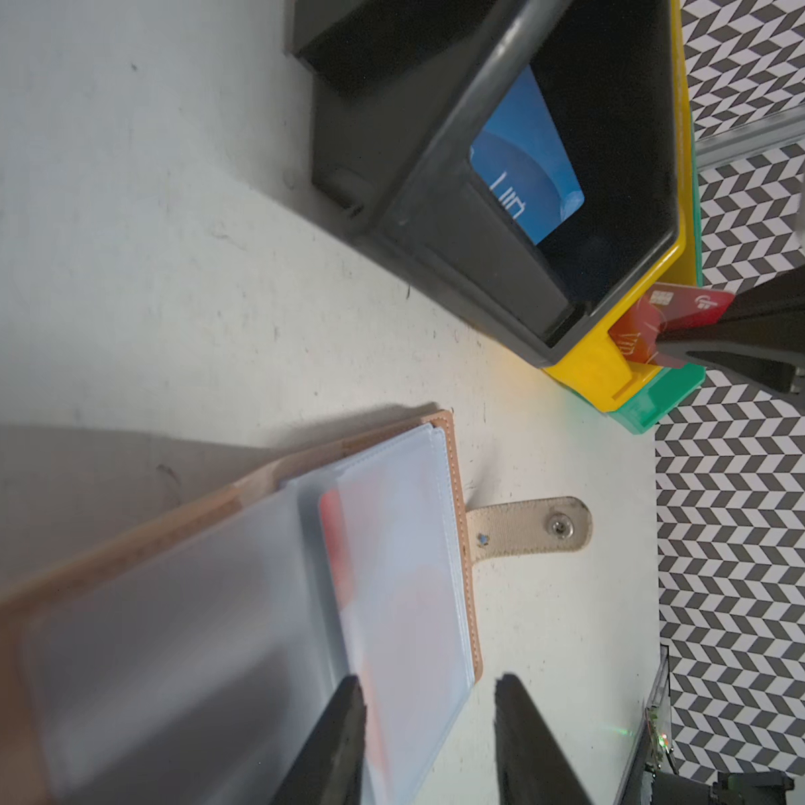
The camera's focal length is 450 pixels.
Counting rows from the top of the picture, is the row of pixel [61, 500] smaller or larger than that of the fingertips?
Smaller
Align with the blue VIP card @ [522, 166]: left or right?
Right
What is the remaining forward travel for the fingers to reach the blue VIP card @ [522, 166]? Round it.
Approx. 0.10 m
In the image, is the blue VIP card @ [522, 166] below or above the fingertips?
Above
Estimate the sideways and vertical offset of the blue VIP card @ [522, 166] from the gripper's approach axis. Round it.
0.04 m right, then 0.09 m up
